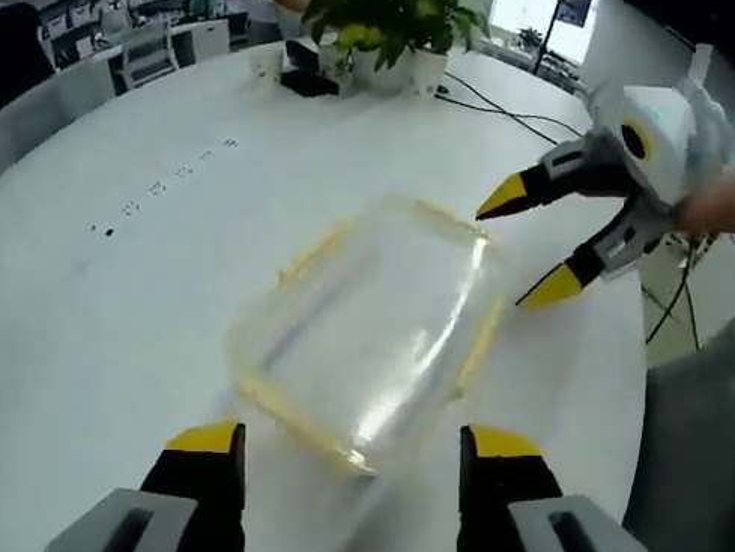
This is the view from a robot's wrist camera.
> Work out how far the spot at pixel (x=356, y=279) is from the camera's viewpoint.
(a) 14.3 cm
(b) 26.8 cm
b
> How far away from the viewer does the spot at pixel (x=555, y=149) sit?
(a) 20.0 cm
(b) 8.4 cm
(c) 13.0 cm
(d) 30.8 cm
a
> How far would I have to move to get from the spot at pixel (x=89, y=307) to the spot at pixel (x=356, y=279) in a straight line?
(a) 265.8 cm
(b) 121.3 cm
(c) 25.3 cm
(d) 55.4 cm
c
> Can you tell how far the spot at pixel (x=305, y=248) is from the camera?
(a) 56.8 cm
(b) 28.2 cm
b
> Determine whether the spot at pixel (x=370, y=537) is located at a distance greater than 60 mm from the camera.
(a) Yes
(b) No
a
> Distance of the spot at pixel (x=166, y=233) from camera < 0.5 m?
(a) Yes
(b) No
a
